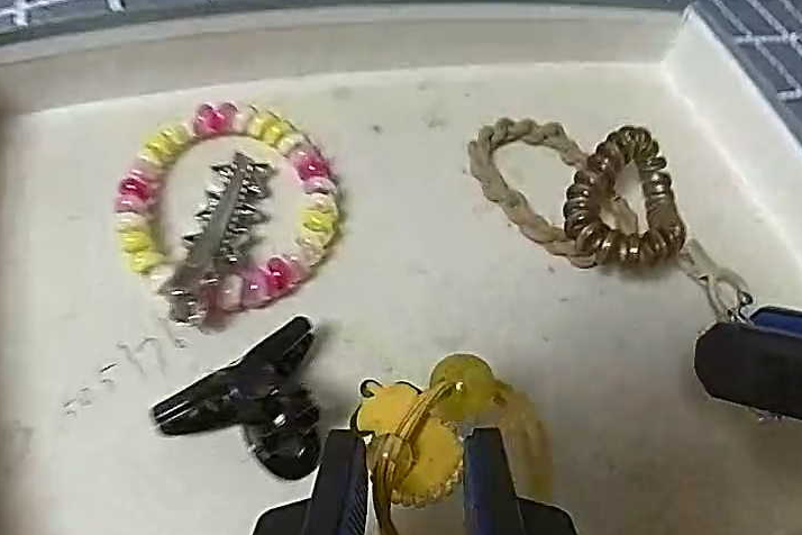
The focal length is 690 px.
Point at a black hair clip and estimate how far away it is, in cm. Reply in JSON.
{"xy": [255, 393], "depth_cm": 14.4}
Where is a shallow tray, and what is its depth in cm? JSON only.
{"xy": [37, 479], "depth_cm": 13.7}
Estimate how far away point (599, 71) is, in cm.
27.3
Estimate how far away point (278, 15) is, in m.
0.207
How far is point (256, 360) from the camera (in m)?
0.149
